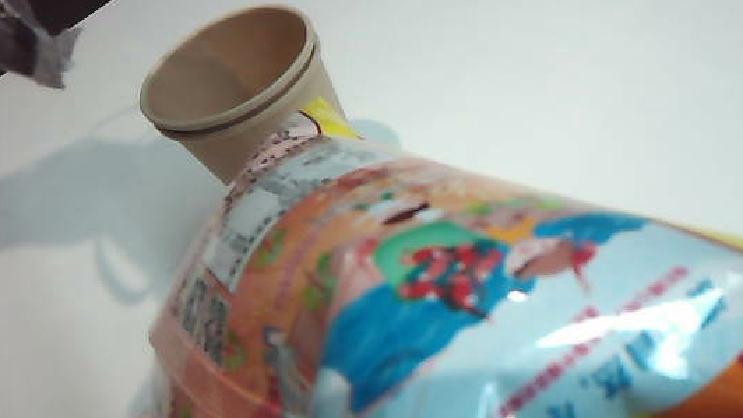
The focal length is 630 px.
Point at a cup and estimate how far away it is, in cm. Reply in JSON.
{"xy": [245, 71], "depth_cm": 29.2}
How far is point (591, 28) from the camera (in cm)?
35.5
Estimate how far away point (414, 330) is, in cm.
6.6
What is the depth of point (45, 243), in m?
0.403
